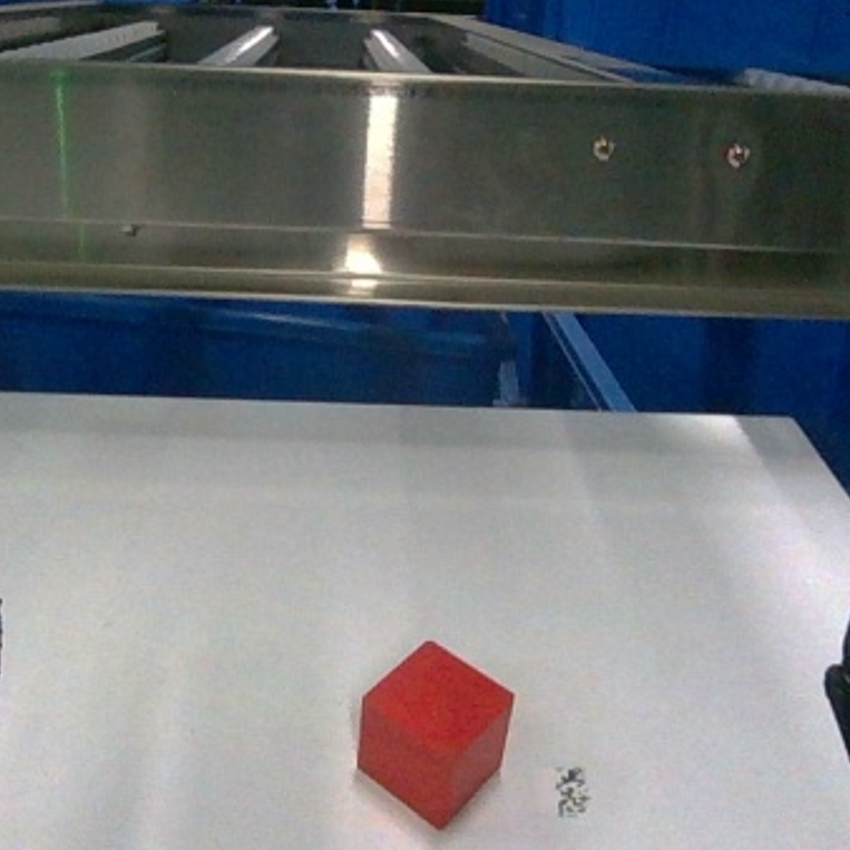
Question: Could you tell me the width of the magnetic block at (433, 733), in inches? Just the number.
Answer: 2.0

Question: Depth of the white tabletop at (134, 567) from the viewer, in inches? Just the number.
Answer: 16.7

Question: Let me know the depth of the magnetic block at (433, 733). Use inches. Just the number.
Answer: 12.1

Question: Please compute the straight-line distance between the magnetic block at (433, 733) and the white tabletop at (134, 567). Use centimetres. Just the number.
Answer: 16.6

